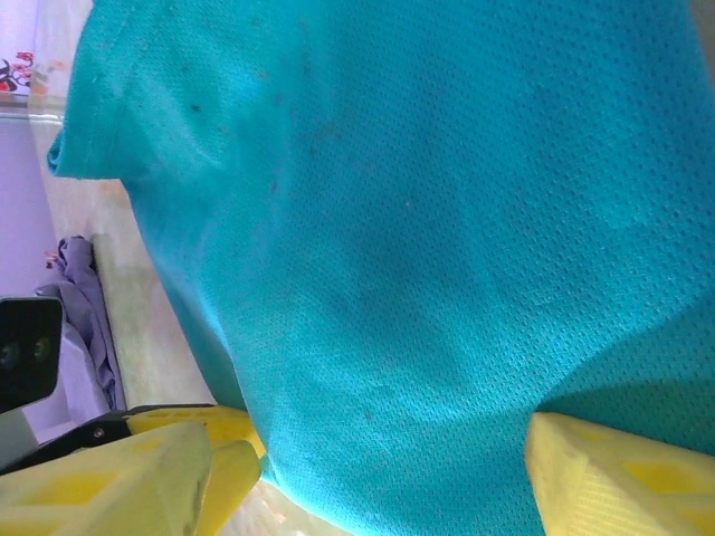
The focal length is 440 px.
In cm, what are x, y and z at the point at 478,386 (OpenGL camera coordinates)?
(2.7, -2.7, -9.8)

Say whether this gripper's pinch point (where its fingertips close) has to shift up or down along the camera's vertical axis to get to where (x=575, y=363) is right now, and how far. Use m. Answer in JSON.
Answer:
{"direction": "up", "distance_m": 0.018}

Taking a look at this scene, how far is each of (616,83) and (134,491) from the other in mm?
102

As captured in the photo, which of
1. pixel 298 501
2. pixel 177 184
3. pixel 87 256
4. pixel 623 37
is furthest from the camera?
pixel 87 256

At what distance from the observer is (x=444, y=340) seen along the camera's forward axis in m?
0.103

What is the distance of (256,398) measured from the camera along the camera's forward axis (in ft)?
0.499

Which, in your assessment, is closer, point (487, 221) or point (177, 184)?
point (487, 221)

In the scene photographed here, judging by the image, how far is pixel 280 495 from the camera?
0.203m

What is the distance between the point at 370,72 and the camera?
104mm

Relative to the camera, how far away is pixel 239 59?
5.15 inches

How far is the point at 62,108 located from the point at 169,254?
0.364 meters

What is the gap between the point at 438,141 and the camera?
0.318 feet

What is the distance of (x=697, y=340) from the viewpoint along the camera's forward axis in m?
0.072

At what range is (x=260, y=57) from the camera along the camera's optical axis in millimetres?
126

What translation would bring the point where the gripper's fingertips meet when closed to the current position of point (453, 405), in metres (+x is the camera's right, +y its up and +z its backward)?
(0.020, 0.004, -0.010)

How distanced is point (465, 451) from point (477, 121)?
0.250ft

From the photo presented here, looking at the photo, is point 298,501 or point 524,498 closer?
point 524,498

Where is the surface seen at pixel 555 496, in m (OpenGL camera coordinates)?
(0.037, -0.043, -0.081)

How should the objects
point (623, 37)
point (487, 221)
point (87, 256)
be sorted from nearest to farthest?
point (623, 37) < point (487, 221) < point (87, 256)

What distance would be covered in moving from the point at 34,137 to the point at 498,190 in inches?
28.36

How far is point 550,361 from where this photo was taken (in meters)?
0.088

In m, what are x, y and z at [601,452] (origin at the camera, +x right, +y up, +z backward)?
(0.040, -0.031, -0.072)

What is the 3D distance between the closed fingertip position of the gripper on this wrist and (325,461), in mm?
48

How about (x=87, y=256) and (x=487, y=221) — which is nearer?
(x=487, y=221)

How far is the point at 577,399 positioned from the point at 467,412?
0.025 metres

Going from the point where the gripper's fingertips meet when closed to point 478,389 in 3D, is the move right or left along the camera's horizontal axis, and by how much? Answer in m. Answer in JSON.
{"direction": "right", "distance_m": 0.025}

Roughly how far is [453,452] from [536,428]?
0.026 meters
